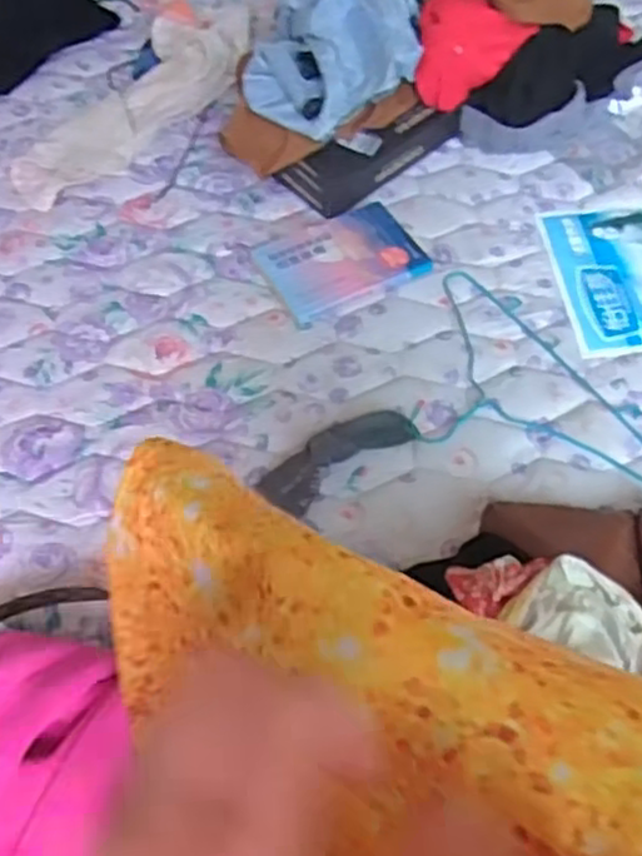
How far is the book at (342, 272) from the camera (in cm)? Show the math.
Edges: (272, 288), (410, 235)
Physical size ≈ 20.5 cm
Apparent size = sqrt((410 - 272)^2 + (288 - 235)^2) = 148 px
Focal length ≈ 850 px
Distance = focal length * physical size / apparent size = 850 * 20.5 / 148 = 117.7 cm
